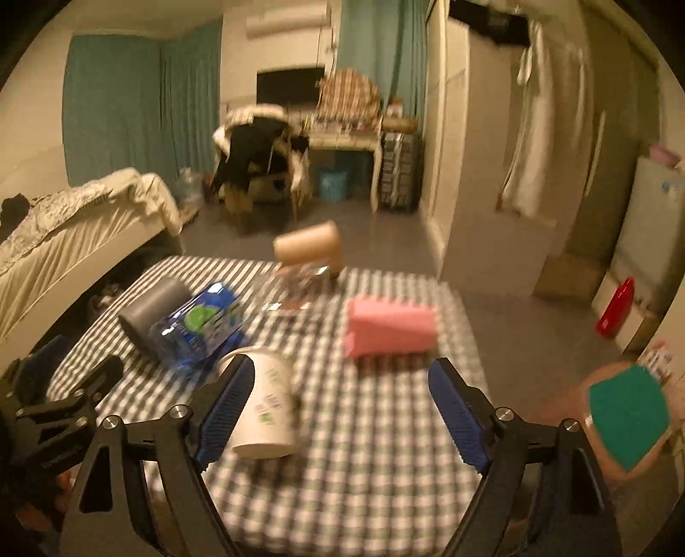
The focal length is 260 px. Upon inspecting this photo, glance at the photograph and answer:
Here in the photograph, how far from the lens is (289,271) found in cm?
32.5

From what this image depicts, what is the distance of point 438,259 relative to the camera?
4.671 ft

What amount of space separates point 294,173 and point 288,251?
5.315ft

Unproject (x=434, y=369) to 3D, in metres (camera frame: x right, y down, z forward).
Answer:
(0.040, 0.036, 0.107)

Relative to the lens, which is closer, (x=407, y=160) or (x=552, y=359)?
(x=552, y=359)

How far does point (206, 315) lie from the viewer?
0.257 meters

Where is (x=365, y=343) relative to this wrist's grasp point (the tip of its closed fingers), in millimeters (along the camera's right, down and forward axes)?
(23, 22, 143)

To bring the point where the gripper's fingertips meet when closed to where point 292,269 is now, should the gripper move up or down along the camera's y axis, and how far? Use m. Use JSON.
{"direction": "up", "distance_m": 0.060}

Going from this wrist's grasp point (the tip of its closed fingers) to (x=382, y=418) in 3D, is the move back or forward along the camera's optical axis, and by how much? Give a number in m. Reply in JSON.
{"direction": "forward", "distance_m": 0.101}

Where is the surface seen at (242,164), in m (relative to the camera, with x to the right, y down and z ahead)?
(-0.621, -0.769, 1.439)

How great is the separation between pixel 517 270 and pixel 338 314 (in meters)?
1.277

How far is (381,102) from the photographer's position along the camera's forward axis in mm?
2073

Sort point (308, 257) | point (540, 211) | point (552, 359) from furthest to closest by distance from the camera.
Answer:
point (540, 211), point (552, 359), point (308, 257)

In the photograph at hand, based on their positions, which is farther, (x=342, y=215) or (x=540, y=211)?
(x=342, y=215)

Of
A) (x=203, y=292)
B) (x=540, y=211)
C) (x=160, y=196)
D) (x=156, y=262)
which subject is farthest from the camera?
(x=156, y=262)

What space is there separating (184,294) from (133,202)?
1285 mm

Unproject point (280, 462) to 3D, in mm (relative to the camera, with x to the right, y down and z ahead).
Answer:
(-54, 151, 188)

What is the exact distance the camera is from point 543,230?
3.440 feet

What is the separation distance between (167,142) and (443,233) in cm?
354.2

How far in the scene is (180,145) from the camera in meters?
2.617

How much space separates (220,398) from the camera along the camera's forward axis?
80mm

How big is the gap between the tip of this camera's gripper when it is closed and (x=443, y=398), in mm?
53

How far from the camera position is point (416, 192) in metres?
2.272

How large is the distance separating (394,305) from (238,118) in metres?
1.647

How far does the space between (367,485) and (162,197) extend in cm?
170.0

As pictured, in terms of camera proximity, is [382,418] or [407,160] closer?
[382,418]

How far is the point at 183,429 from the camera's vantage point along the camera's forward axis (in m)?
0.062
